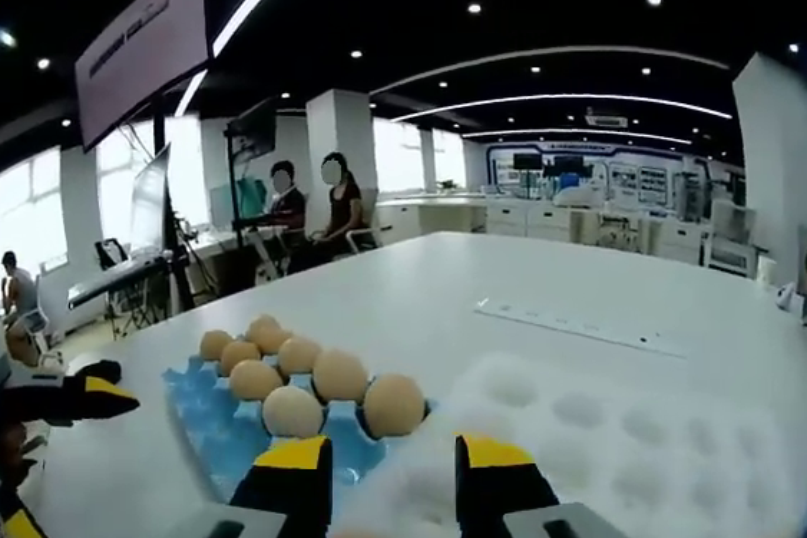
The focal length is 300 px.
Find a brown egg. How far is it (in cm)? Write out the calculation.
Position in the image: (393, 403)
Opposite edges: (363, 406), (425, 406)
Size in the image = 425 - 363 = 62 px
Real size: about 4.1 cm
Depth = focal length * real size / size in the image = 300 * 4.1 / 62 = 19.8 cm
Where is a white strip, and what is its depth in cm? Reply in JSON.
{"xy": [526, 98], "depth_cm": 401.1}
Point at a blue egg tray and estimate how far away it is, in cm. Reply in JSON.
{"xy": [227, 435], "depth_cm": 17.3}
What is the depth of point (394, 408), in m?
0.18
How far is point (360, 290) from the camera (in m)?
0.55
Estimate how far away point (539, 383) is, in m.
0.20
